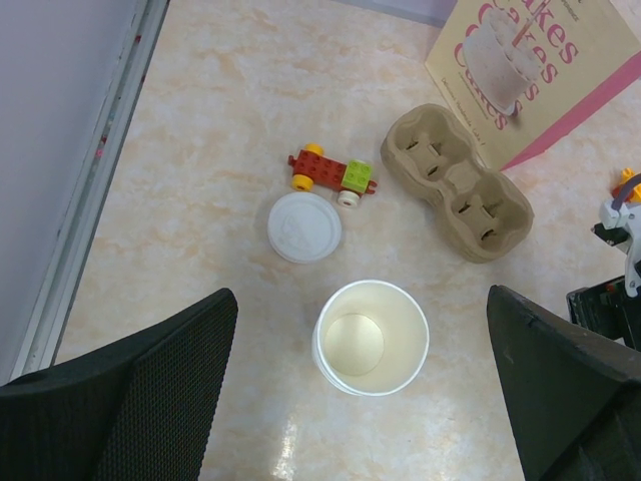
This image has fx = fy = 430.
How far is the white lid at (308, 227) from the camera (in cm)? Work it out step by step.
True span ≈ 9.1 cm
Endpoints: (267, 227), (341, 227)
Apparent span = 341 − 267 = 74 px
Depth = focal length × true span ÷ apparent span = 430 × 9.1 ÷ 74 = 52.9 cm
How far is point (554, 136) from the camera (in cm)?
59.2
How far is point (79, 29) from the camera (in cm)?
51.4
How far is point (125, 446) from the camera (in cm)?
8.0
